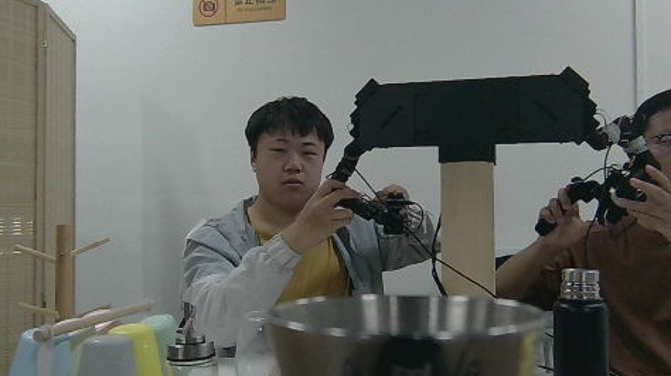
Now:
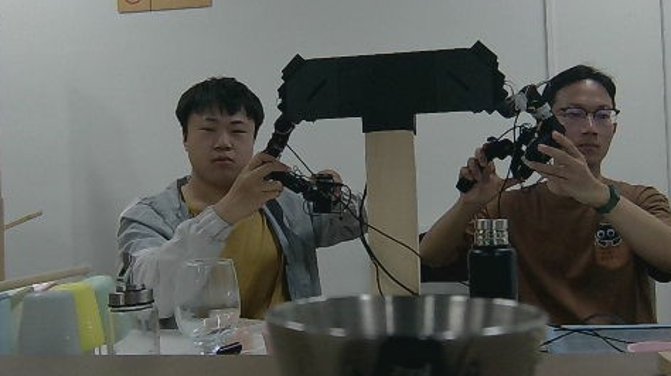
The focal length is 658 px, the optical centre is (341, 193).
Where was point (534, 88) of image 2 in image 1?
[628, 119]
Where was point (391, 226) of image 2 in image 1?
[464, 263]
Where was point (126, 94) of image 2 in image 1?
[199, 106]
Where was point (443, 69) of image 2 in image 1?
[528, 97]
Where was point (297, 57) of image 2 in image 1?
[372, 81]
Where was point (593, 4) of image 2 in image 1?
out of view
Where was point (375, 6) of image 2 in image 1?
[452, 19]
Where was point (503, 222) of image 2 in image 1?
[594, 275]
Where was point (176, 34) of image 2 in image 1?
[249, 47]
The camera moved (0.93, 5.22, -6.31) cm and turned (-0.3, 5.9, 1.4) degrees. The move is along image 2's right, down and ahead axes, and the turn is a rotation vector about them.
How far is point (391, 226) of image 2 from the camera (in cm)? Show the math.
Match in image 1: (464, 263)
Lens distortion: small
Without the rotation = (464, 263) rotated by (0.3, -5.9, -1.4) degrees = (397, 256)
Shift in y = 256 − 226 = 30 px
Pixels from centre = 256 − 193 = 63 px
Depth = (focal length × move down − pixels from centre × move ahead) ÷ shift = (658 × 5.22 − 63 × (-6.31)) ÷ 30 = (3434.76 − (-397.53)) ÷ 30 = 3832.29 ÷ 30 = 127.7 cm
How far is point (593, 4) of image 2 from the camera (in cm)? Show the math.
Match in image 1: out of view, so can't triangulate
Depth ≈ 247.3 cm
